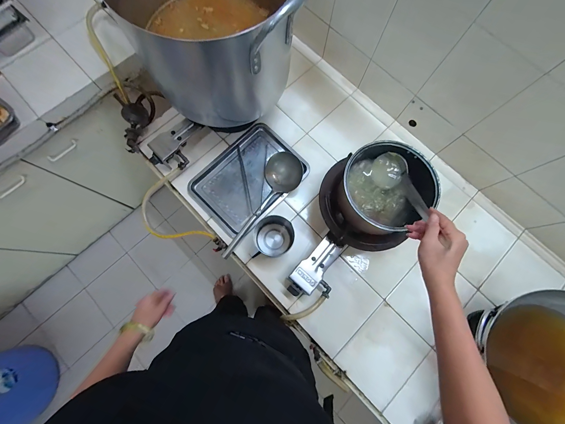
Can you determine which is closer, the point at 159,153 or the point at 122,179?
the point at 159,153

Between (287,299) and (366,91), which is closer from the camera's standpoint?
(287,299)

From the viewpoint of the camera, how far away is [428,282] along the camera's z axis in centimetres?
40.1

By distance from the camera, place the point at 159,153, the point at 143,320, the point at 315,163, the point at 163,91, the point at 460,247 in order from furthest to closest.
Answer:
the point at 315,163 > the point at 159,153 > the point at 163,91 > the point at 143,320 > the point at 460,247

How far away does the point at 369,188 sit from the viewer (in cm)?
67.6

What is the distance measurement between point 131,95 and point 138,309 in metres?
0.775

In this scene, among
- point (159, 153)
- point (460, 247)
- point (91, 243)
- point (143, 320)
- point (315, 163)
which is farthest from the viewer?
point (91, 243)

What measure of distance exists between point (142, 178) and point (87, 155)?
354 mm

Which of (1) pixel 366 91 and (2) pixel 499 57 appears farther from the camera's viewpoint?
(1) pixel 366 91

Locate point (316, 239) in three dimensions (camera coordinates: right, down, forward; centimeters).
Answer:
(11.6, 9.5, 82.8)

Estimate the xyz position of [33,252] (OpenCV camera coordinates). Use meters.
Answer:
(-1.212, 0.196, 1.177)

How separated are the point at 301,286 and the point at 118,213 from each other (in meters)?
1.236

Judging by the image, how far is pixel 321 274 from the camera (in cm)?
72.9

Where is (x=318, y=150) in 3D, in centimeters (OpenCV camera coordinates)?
(13.5, -23.2, 91.6)

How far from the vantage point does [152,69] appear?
0.651m

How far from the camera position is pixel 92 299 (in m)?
1.401

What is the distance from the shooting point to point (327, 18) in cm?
85.4

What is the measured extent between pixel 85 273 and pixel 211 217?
1130mm

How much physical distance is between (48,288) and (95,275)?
26.1 cm

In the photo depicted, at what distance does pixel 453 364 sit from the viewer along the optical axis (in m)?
0.339

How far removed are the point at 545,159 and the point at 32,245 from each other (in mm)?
1984

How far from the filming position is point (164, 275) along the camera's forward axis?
4.674 feet

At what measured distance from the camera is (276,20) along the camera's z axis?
1.419 ft
